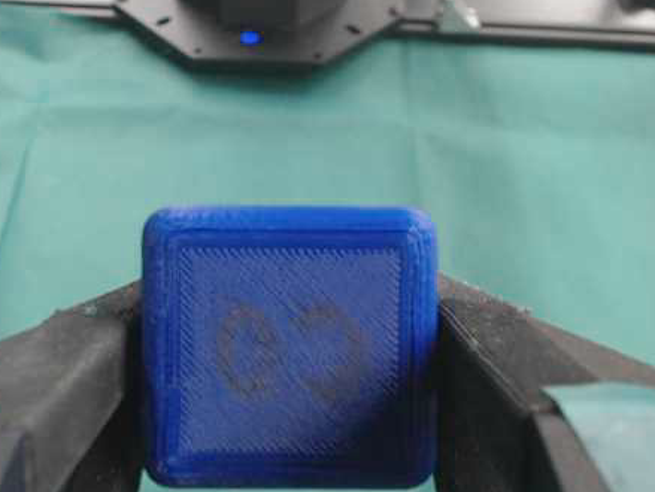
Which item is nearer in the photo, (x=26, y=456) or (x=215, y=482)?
(x=26, y=456)

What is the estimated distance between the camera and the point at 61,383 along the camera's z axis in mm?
106

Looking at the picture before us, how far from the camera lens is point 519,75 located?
0.64 m

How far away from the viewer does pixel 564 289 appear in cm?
52.6

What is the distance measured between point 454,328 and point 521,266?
0.41m

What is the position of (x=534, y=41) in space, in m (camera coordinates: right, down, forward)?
(0.142, -0.140, 0.662)

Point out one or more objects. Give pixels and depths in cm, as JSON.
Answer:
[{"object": "blue block", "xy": [288, 345], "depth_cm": 13.7}]

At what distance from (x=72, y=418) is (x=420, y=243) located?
0.06 m

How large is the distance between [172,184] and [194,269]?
42.1cm

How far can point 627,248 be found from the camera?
0.55 m

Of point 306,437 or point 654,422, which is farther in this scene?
point 306,437

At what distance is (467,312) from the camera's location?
0.14 meters

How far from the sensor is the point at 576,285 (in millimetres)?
529

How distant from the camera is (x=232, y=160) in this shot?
567 mm

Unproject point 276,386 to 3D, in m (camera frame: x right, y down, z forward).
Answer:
(-0.007, 0.020, 0.137)

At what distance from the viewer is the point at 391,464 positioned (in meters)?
0.14

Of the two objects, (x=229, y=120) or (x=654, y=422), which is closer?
(x=654, y=422)

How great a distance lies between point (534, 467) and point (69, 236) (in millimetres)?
444
